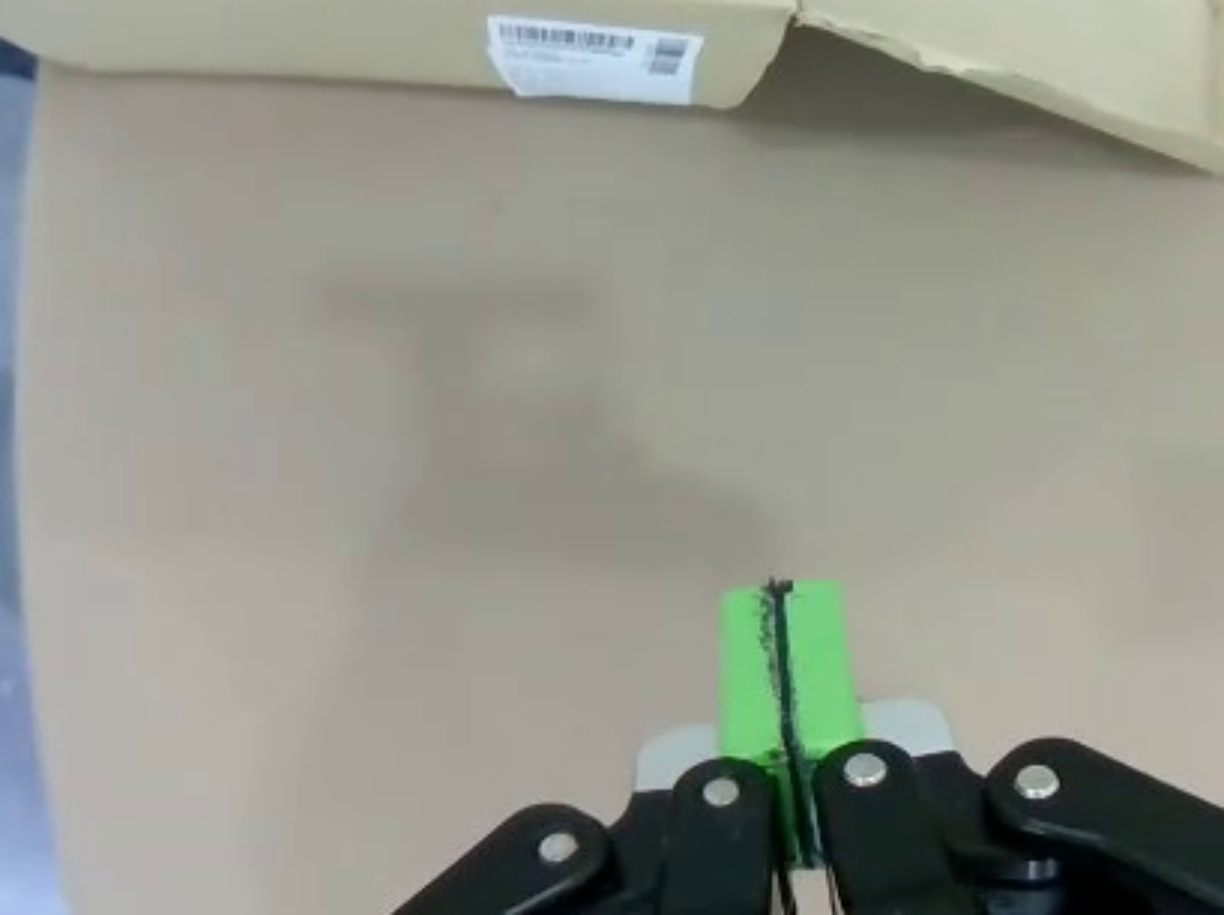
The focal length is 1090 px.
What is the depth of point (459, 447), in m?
0.33
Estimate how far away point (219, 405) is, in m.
0.32
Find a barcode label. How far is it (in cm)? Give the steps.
Location: (594, 55)
Edge pixels: (489, 55), (692, 68)
Apparent size = √((692 - 489)² + (68 - 55)²) = 203 px
Physical size ≈ 5.1 cm
Depth = focal length × physical size / apparent size = 1090 × 5.1 / 203 = 27.4 cm
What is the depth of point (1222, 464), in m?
0.36
